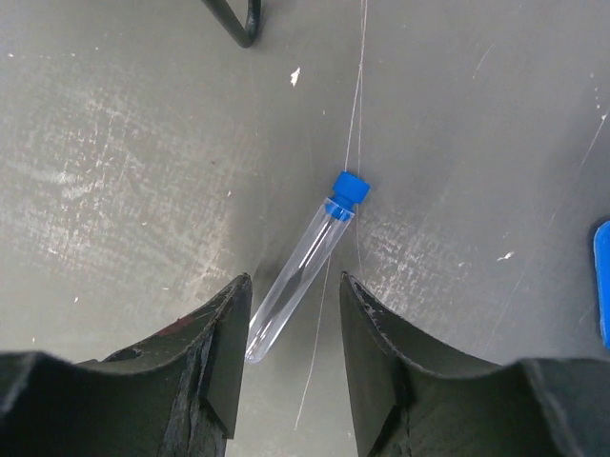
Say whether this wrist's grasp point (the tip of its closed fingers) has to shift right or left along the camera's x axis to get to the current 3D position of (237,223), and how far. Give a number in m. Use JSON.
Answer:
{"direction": "left", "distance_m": 0.023}

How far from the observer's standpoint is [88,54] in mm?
138

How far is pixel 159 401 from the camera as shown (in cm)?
5.2

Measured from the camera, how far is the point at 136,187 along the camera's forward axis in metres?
0.147

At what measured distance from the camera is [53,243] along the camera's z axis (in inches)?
5.95

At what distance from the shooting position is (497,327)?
160 mm

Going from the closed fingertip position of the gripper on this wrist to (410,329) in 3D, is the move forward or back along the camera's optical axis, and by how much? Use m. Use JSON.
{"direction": "back", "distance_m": 0.059}

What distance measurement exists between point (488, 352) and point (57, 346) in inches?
7.39

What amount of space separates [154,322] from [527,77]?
0.586ft

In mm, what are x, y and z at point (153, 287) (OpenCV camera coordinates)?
(-63, 23, 155)

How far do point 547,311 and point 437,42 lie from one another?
121 millimetres

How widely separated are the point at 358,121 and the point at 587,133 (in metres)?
0.091

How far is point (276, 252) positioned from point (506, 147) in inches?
3.95

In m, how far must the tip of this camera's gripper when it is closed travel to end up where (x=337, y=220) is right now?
0.030

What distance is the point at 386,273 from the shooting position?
0.155 meters

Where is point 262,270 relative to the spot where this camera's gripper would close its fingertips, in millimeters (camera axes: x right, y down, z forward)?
(-14, -4, 5)

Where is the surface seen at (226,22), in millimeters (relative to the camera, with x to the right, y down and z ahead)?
(-26, -69, 121)

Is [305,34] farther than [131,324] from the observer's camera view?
No

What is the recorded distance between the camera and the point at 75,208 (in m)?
0.149

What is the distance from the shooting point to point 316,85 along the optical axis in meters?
0.141

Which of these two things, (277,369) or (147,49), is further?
(277,369)

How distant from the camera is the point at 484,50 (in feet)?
0.456

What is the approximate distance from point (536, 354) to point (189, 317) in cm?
15.1

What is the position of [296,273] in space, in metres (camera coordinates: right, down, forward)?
(-0.003, 0.017, 0.154)
